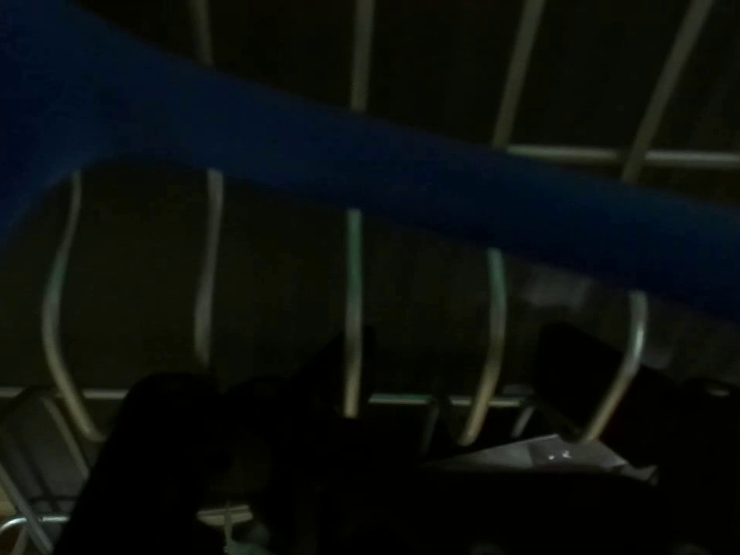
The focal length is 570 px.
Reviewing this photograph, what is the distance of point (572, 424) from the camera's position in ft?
0.468

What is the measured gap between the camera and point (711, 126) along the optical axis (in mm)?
165

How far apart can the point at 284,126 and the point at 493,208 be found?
0.045 meters

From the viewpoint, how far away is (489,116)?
6.34 inches

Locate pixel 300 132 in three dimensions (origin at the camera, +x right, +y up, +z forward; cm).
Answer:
(-1.4, 2.9, 11.2)

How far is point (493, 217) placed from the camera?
0.375 ft

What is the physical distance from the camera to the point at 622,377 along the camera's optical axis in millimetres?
126

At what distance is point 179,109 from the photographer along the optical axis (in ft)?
0.368

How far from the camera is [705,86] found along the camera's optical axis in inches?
6.24

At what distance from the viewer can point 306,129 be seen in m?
0.112

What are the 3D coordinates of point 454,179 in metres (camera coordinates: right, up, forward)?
(0.017, 0.019, 0.113)

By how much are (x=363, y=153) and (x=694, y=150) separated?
0.111 meters

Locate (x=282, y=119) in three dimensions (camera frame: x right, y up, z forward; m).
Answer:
(-0.017, 0.031, 0.111)

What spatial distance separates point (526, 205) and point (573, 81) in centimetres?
6.3

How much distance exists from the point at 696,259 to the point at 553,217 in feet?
0.095

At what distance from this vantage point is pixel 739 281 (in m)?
0.115

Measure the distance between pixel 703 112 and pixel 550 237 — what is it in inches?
3.26

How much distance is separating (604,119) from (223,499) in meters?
0.139
